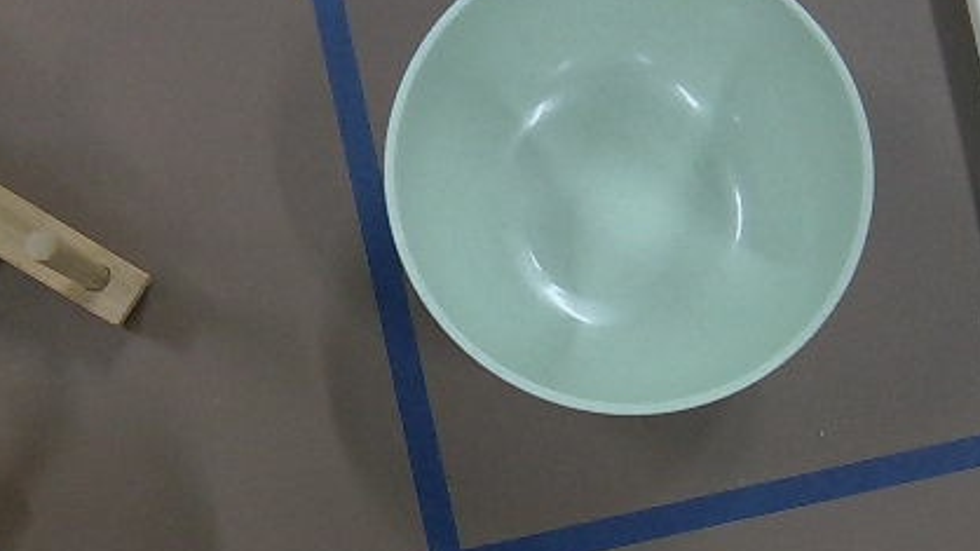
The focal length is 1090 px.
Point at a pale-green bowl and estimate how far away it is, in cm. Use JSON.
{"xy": [629, 144], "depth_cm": 34.3}
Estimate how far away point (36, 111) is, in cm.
35.5
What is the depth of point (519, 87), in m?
0.333
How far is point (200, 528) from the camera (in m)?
0.346
